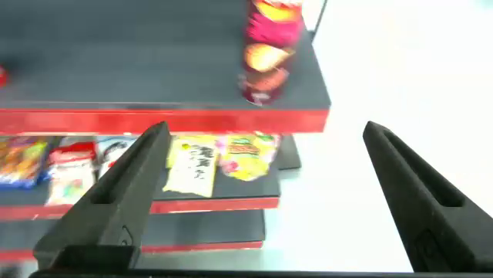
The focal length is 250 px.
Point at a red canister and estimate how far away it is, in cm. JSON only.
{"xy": [274, 27], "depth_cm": 27.1}
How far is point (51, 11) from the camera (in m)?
0.467
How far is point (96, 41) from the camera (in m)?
0.433
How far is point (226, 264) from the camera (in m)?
1.134
